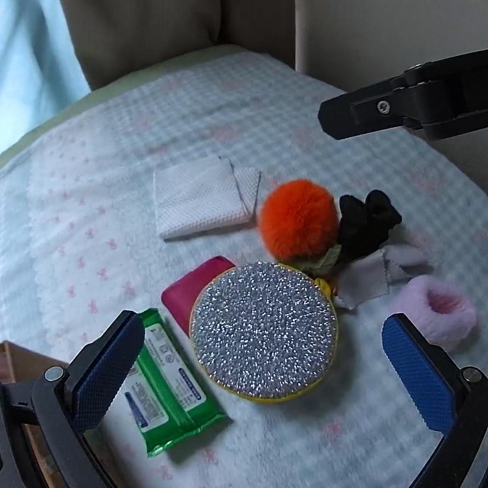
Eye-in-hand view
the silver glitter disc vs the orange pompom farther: the orange pompom
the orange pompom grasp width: 3 in
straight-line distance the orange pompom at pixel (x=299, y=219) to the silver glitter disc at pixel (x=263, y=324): 3 in
